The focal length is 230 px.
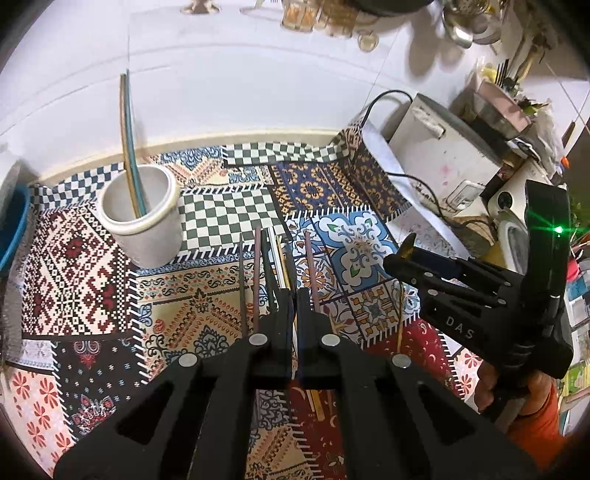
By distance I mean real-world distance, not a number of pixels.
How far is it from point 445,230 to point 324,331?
35.9 cm

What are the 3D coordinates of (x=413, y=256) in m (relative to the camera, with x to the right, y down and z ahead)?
(0.114, 0.018, 0.198)

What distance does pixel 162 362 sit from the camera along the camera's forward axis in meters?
0.176

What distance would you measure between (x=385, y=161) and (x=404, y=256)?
270 mm

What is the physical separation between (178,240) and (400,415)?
26.2 cm

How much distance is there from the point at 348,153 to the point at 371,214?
0.412 ft

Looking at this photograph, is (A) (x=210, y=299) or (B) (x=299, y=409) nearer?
(B) (x=299, y=409)

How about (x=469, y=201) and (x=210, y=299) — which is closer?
(x=210, y=299)

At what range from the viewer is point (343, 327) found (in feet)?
0.826

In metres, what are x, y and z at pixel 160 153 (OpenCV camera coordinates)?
(-0.220, -0.139, 0.305)

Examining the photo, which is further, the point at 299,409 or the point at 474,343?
the point at 299,409

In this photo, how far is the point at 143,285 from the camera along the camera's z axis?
214mm

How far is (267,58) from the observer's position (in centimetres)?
26.1

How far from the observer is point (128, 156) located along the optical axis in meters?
0.178

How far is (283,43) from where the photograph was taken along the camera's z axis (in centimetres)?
24.5

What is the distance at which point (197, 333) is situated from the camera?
20.6 cm

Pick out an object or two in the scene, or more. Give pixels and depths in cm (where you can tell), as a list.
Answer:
- orange sleeve (531, 417)
- blue basin (11, 228)
- white appliance (442, 155): 32.4 cm
- patchwork cloth (73, 259)
- white cup (151, 240): 18.9 cm

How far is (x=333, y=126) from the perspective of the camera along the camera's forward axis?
0.428 m
